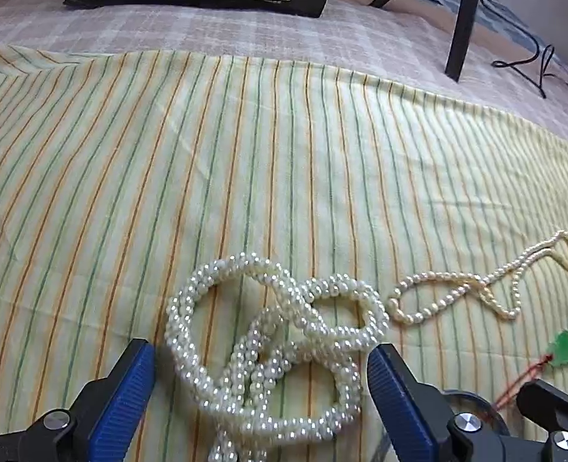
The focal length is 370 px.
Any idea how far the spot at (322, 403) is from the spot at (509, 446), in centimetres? 6.5 centimetres
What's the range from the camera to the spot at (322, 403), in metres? 0.114 metres
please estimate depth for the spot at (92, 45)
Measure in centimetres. 19.8 centimetres
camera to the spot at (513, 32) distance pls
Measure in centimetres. 57.2 centimetres
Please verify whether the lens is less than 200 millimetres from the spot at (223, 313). yep
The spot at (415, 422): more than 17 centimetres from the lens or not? nope
